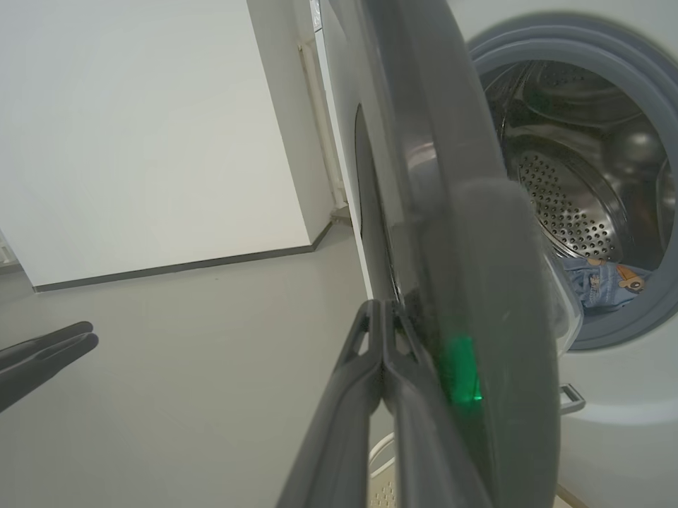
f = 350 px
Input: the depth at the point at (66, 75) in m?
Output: 1.85
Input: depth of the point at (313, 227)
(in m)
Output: 2.06
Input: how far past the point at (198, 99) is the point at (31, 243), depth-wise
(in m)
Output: 0.46
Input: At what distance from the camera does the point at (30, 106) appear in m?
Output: 1.93
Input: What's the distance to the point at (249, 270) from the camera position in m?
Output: 1.87
